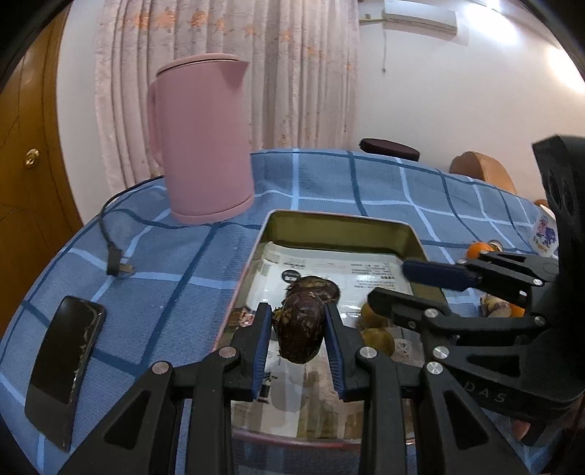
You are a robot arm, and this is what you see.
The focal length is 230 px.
<question>I want the one farther from the camera, pixel (242, 96) or pixel (230, 67).</question>
<answer>Pixel (242, 96) is the more distant one.</answer>
<question>Pixel (424, 115) is how far from the camera in cm?</question>
<answer>185.7 centimetres, roughly.</answer>
<question>Quick one: depth of pixel (197, 306) in cm?</question>
<answer>17.9 centimetres from the camera.</answer>
<question>What's the z-distance of pixel (293, 382) from the camera in cm?</question>
<answer>Maybe 13.3 centimetres.</answer>
<question>How far away from the viewer does pixel (188, 153) sit in cm?</question>
<answer>Its depth is about 23.7 centimetres.</answer>
<question>Straight-line distance, pixel (230, 67) to pixel (188, 153) in cm?</question>
<answer>~12.0 centimetres</answer>
<question>Depth estimate for pixel (382, 106), please. Give it in cm.</question>
<answer>203.1 centimetres, roughly.</answer>
